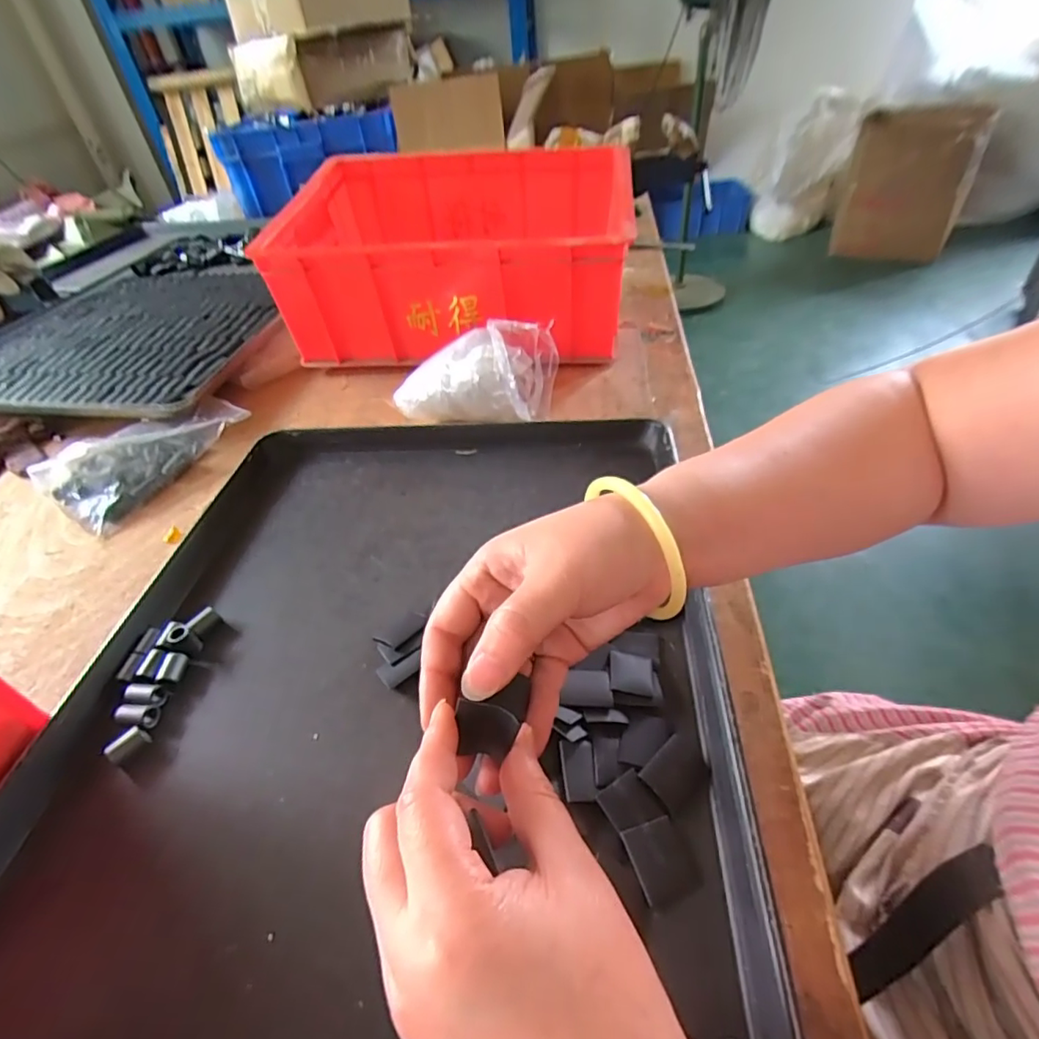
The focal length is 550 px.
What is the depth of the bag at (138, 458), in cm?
55.5
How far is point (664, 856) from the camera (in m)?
0.26
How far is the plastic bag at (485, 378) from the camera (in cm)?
53.0
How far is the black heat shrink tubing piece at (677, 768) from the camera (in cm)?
29.2
